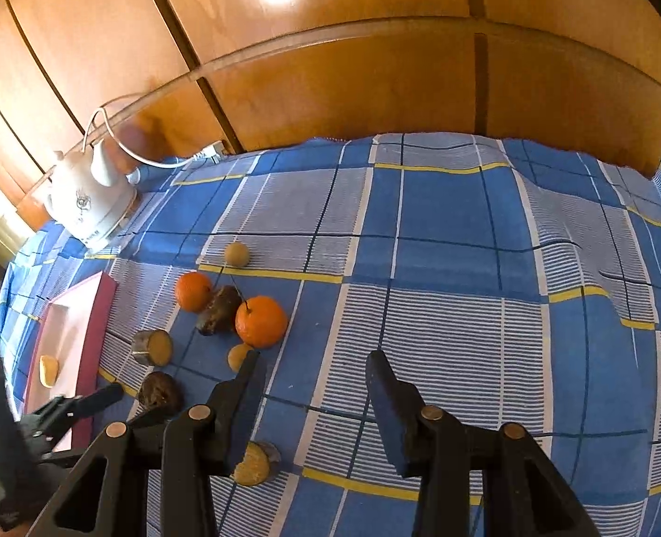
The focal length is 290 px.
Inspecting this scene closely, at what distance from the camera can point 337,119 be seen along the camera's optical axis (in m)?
0.38

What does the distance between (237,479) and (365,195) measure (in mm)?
283

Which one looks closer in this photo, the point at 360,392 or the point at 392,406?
the point at 392,406

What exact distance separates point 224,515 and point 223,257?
0.825 ft

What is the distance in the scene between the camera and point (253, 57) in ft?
1.01

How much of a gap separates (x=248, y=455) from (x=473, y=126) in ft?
1.45

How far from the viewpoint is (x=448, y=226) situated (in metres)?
0.25

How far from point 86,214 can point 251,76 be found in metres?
0.34

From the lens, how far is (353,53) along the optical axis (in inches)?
11.27

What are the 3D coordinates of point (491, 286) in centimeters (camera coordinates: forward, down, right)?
(20.9, 1.4, 13.2)

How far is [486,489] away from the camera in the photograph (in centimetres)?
5.6

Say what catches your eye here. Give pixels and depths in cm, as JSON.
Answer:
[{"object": "tray", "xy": [94, 328], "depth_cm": 25.4}]

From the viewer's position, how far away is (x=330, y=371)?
0.20 metres

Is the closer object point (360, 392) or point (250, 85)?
point (360, 392)

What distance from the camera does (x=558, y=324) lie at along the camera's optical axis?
0.565 feet

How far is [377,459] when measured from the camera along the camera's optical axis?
0.514 feet

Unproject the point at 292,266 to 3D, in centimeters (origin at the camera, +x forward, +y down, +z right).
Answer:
(26.8, -0.2, -3.6)

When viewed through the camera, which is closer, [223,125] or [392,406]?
[392,406]
